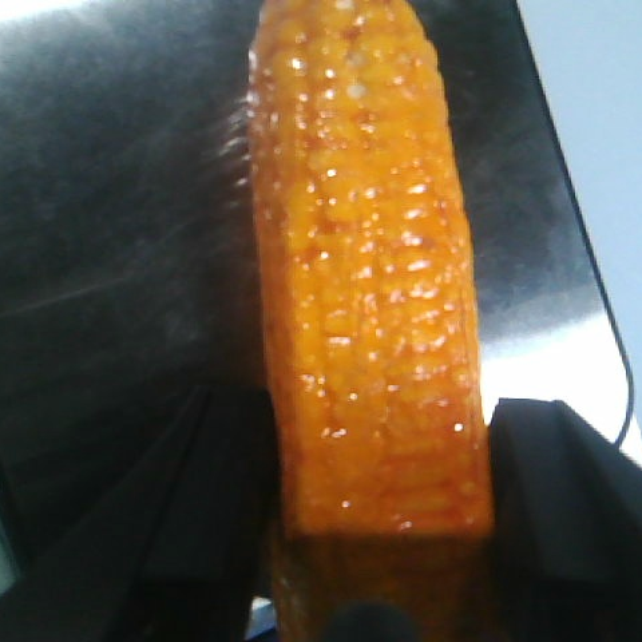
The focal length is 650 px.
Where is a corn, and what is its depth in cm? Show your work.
Pixel: (363, 230)
Endpoints: (262, 276), (471, 260)
Size in pixels = √((471 - 262)² + (276 - 260)²) = 210 px
True size ≈ 3.3 cm
Distance = focal length · true size / size in pixels = 650 · 3.3 / 210 = 10.2 cm
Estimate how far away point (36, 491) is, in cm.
12.2
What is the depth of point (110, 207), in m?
0.13
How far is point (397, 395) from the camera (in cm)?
9.7
